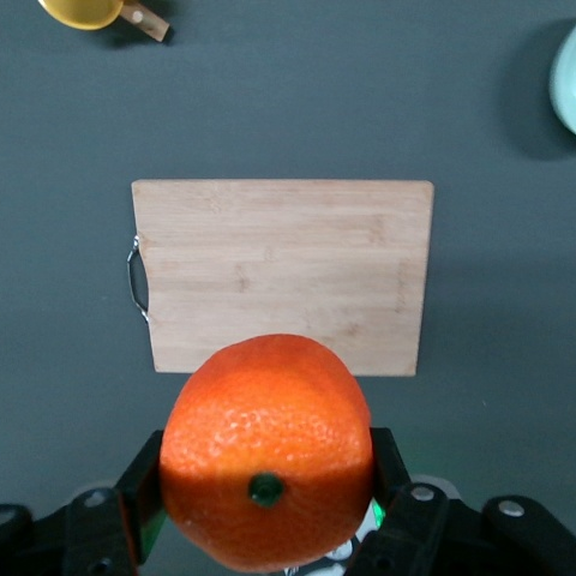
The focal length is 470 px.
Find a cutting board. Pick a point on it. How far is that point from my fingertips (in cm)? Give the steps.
Where the fingertips would meet: pixel (273, 468), depth ≈ 16.4 cm
Cutting board: pixel (316, 258), depth ≈ 53.4 cm
Forward = object depth - fingertip depth = 53.4 - 16.4 = 37.0 cm
Right of the fingertips ≈ 2.6 cm
Down from the fingertips ≈ -10.2 cm
Total distance = √(forward² + right² + down²) = √(37.0² + 2.6² + (-10.2)²) = 38.5 cm
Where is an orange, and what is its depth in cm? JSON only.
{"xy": [268, 453], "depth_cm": 12.0}
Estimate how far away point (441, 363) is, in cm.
59.1
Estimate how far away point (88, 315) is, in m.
0.578
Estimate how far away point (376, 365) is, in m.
0.583
